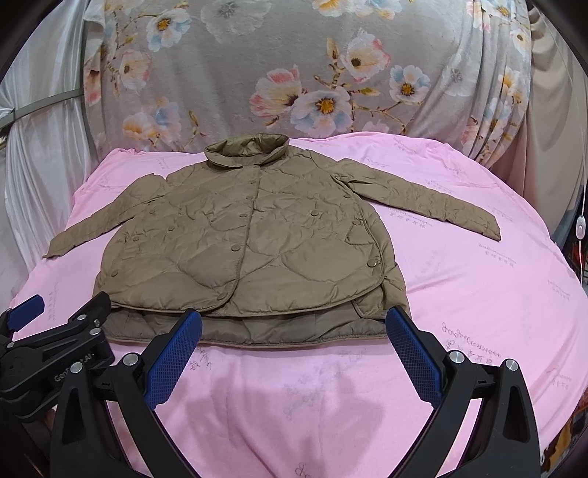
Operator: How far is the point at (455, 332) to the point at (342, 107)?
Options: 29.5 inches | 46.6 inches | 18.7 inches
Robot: 29.5 inches
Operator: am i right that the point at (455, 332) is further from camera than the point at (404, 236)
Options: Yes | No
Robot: No
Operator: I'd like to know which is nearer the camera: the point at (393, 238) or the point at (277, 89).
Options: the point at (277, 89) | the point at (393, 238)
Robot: the point at (393, 238)
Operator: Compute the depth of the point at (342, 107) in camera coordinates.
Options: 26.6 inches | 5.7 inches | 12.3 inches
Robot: 26.6 inches
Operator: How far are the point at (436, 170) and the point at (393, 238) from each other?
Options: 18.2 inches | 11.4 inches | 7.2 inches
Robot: 18.2 inches
